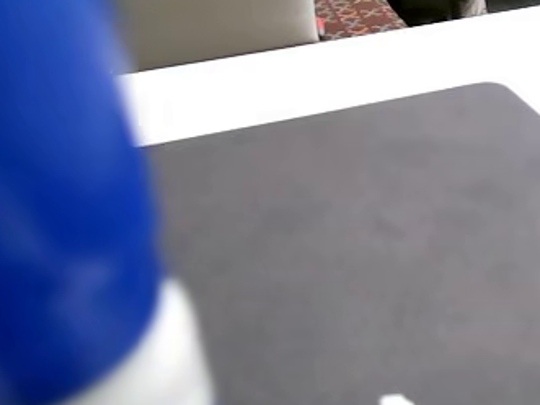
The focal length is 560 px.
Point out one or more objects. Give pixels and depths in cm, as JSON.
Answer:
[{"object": "mat", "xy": [478, 283], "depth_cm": 14.9}]

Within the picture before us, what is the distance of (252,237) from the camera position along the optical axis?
0.18 metres

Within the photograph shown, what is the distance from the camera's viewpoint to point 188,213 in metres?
0.20

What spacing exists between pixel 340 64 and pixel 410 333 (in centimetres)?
16.6

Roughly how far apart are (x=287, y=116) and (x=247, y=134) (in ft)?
0.07

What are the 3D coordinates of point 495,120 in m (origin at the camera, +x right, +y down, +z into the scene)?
(0.087, -0.032, 0.208)

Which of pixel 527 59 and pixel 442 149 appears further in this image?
pixel 527 59

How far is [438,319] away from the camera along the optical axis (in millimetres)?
143

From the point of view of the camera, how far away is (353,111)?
0.756ft

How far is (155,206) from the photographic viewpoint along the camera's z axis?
0.20 meters

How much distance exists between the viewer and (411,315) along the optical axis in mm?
145

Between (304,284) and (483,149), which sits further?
(483,149)

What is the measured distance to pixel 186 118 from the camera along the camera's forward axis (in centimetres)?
25.1

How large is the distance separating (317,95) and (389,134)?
0.05m

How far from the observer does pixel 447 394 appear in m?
0.13

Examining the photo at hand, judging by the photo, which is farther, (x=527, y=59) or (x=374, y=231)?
(x=527, y=59)

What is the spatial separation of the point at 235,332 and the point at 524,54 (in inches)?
7.67

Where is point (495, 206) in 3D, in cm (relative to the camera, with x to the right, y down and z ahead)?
(7.0, 0.2, 17.1)
